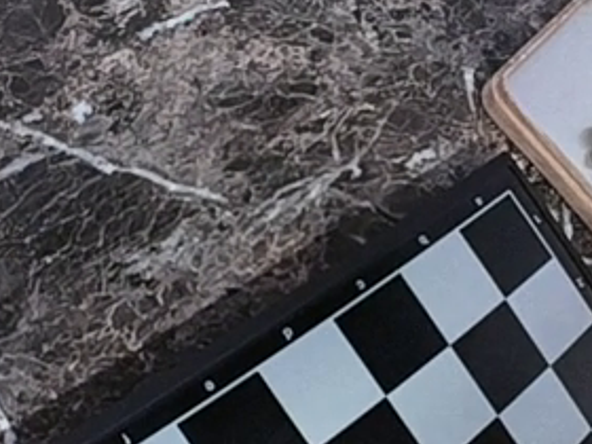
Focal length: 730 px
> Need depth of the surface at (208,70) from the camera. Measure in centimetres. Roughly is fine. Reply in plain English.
Its depth is about 28 centimetres.
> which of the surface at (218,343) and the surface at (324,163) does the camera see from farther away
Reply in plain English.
the surface at (324,163)
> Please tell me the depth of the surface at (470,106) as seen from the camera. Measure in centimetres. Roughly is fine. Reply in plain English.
31 centimetres.
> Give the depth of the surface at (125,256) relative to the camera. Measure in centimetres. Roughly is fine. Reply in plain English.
Roughly 25 centimetres from the viewpoint.
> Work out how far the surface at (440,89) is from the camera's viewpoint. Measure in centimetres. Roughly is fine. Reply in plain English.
Close to 31 centimetres.
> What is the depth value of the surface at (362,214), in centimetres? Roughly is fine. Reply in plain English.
28 centimetres, roughly.
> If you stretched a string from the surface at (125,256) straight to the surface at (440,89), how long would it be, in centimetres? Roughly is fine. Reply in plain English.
Around 16 centimetres, point to point.
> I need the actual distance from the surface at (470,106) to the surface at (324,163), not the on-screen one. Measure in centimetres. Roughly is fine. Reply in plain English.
Roughly 8 centimetres in a straight line.
